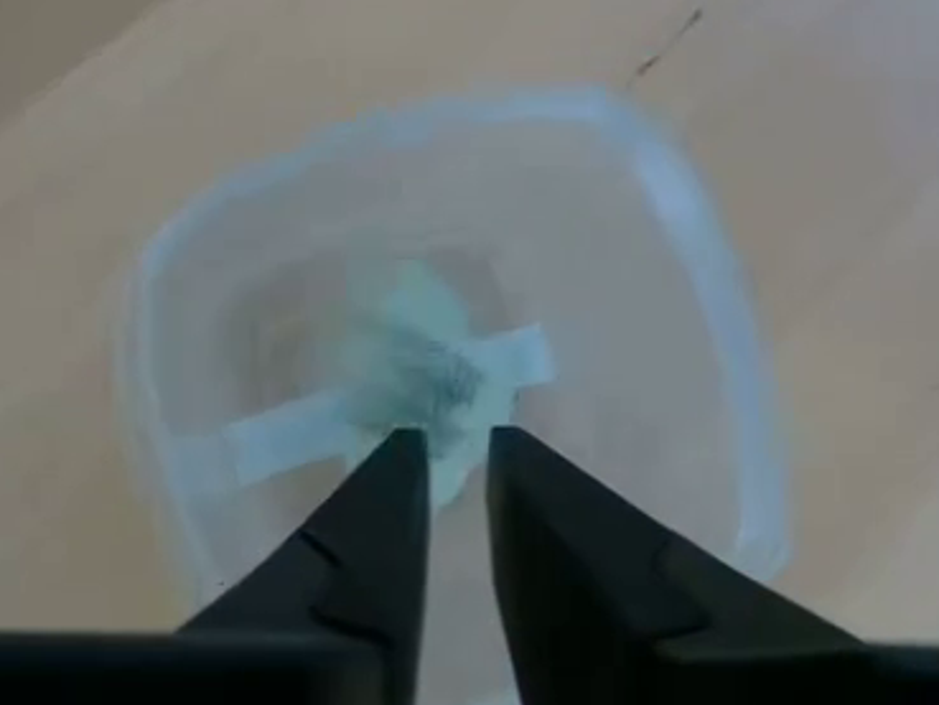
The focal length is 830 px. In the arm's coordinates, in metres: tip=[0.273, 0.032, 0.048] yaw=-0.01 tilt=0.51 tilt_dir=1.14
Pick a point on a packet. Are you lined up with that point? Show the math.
Packet: at (410, 349)
Where the gripper would land: (345, 446)
Gap right in the image ≈ 0.013 m
Gap up in the image ≈ 0.019 m
Image right, in the arm's axes = (cos(yaw), sin(yaw)) = (cos(-0.01), sin(-0.01)) = (1.000, -0.010)
Image up, in the arm's axes = (-sin(yaw), cos(yaw)) = (0.010, 1.000)
Move = gap right * image right + gap up * image up = 0.013 * (1.000, -0.010) + 0.019 * (0.010, 1.000) = (0.013, 0.019) m
Goal = tip + move = (0.273, 0.032) + (0.013, 0.019) = (0.286, 0.051) m
Distance to move = sqrt(0.013^2 + 0.019^2) = 0.023 m
Lined up (within 0.02 m)? 0.023 >= 0.02, so no
